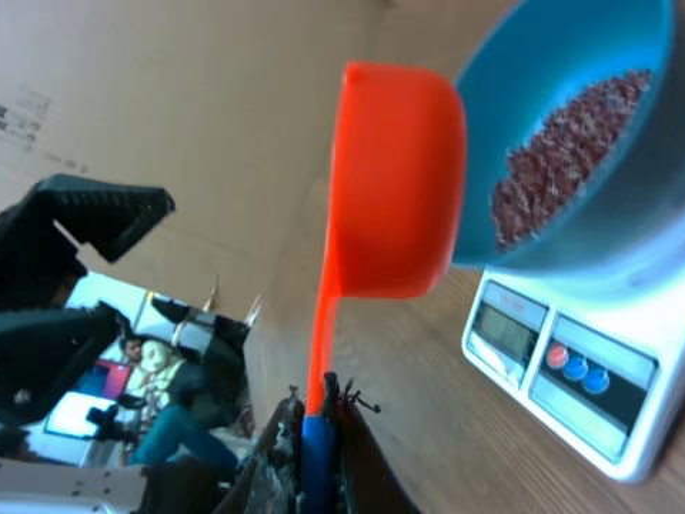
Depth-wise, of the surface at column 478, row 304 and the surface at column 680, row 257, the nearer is the surface at column 680, row 257.
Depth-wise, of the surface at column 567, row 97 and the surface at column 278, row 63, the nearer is the surface at column 567, row 97.
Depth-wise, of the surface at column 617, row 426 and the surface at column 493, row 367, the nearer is the surface at column 617, row 426.
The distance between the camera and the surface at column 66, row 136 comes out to 91.2 cm.
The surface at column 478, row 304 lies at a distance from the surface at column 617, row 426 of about 13.3 cm.
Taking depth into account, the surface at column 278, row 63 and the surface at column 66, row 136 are 45.2 cm apart.
